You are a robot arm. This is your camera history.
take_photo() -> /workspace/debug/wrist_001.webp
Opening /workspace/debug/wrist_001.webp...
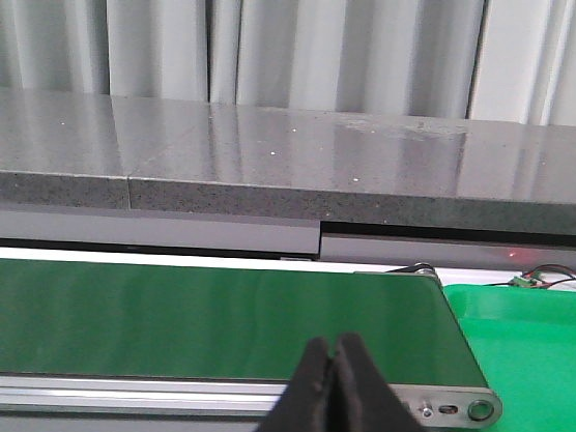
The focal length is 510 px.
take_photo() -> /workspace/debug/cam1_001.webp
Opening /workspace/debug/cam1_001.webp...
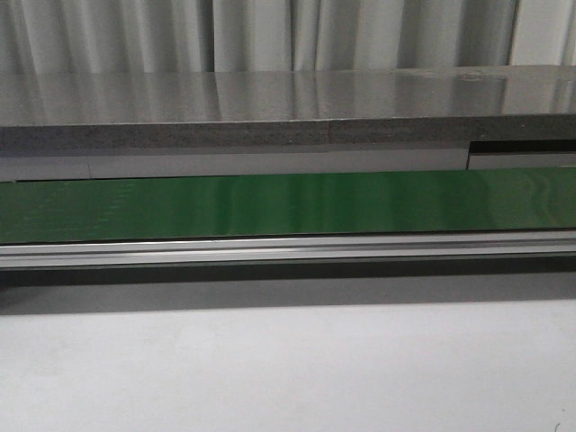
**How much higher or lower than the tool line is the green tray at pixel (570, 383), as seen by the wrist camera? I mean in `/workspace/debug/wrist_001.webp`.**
20.0 cm down

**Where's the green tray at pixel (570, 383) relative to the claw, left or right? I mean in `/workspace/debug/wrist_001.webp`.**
right

